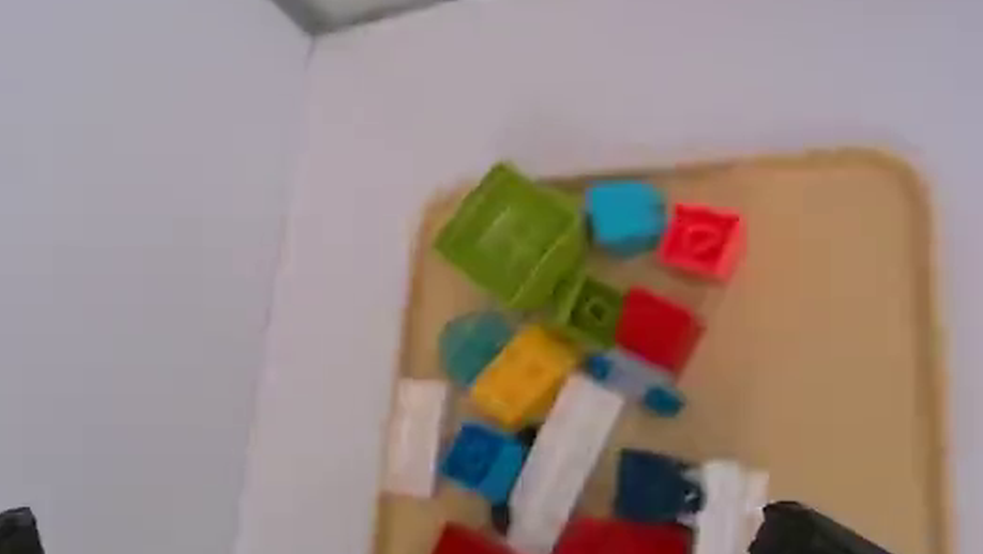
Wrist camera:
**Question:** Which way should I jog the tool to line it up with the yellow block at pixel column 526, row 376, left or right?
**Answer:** right

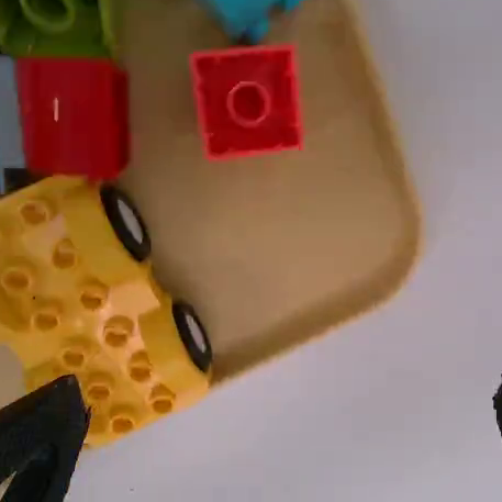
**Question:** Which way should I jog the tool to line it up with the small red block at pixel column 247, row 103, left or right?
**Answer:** left

